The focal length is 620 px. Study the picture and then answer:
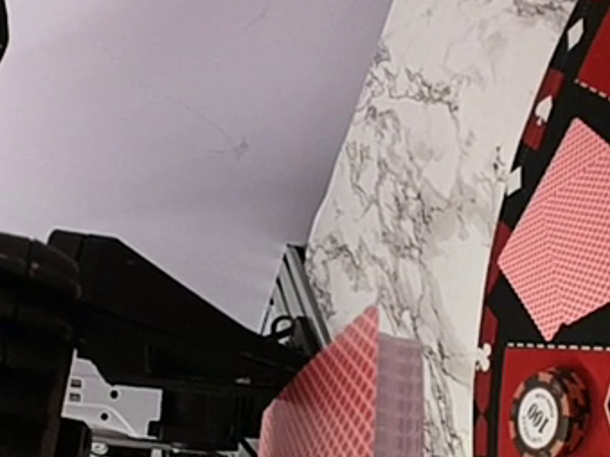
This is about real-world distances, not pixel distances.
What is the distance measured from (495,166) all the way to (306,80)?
0.318 metres

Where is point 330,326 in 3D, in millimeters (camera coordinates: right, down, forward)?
(22, 86, 541)

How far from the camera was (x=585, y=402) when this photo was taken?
0.232 m

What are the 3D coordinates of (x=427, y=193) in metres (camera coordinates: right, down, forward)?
(0.082, -0.024, 0.413)

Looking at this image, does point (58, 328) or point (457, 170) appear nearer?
point (58, 328)

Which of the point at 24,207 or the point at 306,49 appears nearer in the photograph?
the point at 306,49

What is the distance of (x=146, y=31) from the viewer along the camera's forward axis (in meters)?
0.567

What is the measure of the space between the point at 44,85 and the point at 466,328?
46.9 centimetres

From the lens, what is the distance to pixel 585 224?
256mm

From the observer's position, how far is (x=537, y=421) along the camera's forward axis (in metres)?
0.242

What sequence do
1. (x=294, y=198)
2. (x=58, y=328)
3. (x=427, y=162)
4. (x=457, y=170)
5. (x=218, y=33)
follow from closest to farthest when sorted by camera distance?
(x=58, y=328) < (x=457, y=170) < (x=427, y=162) < (x=218, y=33) < (x=294, y=198)

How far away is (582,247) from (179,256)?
20.58 inches

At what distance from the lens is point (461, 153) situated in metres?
0.379

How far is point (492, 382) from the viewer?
30.1 centimetres

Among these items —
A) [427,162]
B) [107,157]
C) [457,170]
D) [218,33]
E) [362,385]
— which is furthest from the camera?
[107,157]

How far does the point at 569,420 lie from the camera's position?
0.226m

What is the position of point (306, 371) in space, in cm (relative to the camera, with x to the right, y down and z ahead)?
(0.0, 3.6, 15.2)

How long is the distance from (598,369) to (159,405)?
1.053ft

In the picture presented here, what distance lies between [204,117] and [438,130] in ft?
0.944

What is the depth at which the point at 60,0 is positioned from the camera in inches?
21.06

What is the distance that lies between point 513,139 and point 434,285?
0.349 ft

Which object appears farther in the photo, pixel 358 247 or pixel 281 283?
pixel 281 283

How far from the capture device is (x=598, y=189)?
252 millimetres
